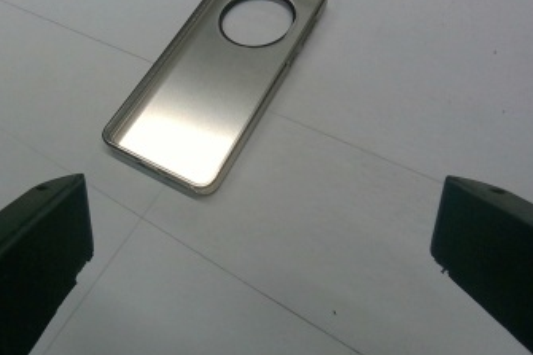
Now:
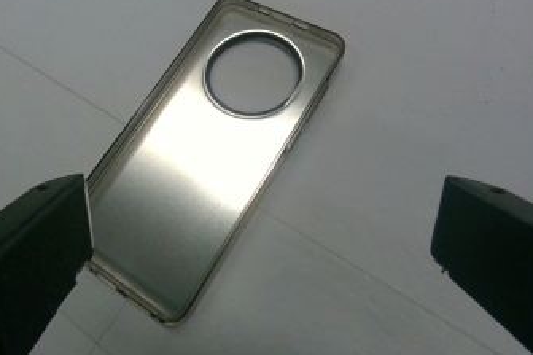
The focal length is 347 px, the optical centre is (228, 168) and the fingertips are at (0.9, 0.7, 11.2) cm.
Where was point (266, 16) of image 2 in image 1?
out of view
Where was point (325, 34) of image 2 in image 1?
out of view
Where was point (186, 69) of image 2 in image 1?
[203, 19]
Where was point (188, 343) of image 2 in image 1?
[218, 209]
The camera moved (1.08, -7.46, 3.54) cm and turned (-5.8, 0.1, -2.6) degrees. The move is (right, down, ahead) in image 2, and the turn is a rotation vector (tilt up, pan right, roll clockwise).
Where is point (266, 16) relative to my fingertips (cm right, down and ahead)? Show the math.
In image 1: out of view, so can't triangulate
Depth by eye: about 20.7 cm
Right of the camera = (x - centre x) * depth / focal length = (266 - 228) * 20.7 / 347 = 2.3 cm
Down from the camera = (y - centre y) * depth / focal length = (16 - 168) * 20.7 / 347 = -9.1 cm
Offset = (right, down, depth) - fingertips = (2.3, -9.1, 20.7) - (0.9, 0.7, 11.2) = (1.4, -9.8, 9.5) cm
Between the fingers? no
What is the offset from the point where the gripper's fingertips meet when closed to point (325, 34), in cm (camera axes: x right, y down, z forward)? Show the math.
In image 1: out of view, so can't triangulate
Depth by eye: about 19.2 cm
Right of the camera = (x - centre x) * depth / focal length = (325 - 228) * 19.2 / 347 = 5.4 cm
Down from the camera = (y - centre y) * depth / focal length = (34 - 168) * 19.2 / 347 = -7.4 cm
Offset = (right, down, depth) - fingertips = (5.4, -7.4, 19.2) - (0.9, 0.7, 11.2) = (4.5, -8.1, 8.0) cm
Between the fingers? no
